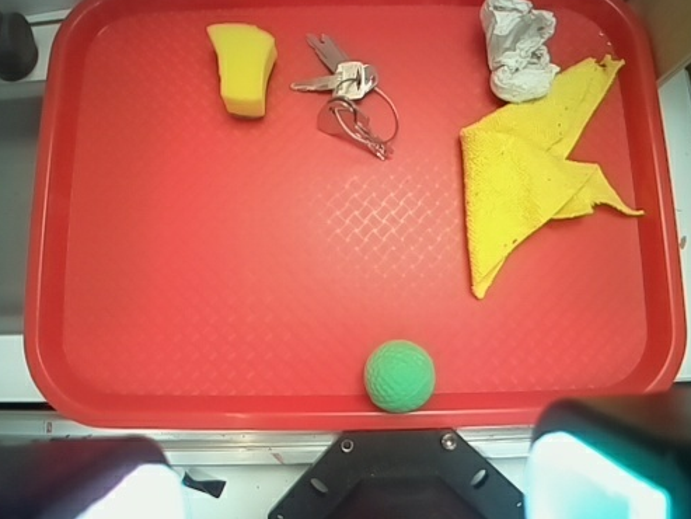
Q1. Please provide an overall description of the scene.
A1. A red tray with a textured surface holds a yellow sponge-like block, a bunch of keys, a crumpled white item, a yellow cloth and a green ball. Dark parts of a gripper are visible along the bottom edge, with bright glowing areas at both lower corners.

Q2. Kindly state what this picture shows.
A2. The picture shows a red tray carrying several small household items, viewed from above by a camera mounted on a gripper.

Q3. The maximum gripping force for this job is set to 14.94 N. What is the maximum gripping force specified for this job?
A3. 14.94 N

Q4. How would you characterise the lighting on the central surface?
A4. Bright, with a soft glare

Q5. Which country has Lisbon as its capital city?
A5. Lisbon is the capital city of Portugal.

Q6. What is the distance between the camera and the yellow wedge-shaped sponge at (244, 68)? Use m.
A6. 0.295 m

Q7. Determine the distance from the point at (335, 104) to the flat yellow cloth at (531, 181). Use m.
A7. 0.137 m

